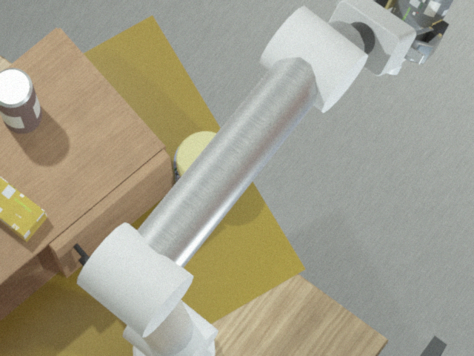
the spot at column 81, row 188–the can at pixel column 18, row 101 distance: 17 centimetres.
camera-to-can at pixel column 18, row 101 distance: 260 centimetres.
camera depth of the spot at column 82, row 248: 278 centimetres.
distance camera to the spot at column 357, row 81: 392 centimetres.
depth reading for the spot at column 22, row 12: 396 centimetres.
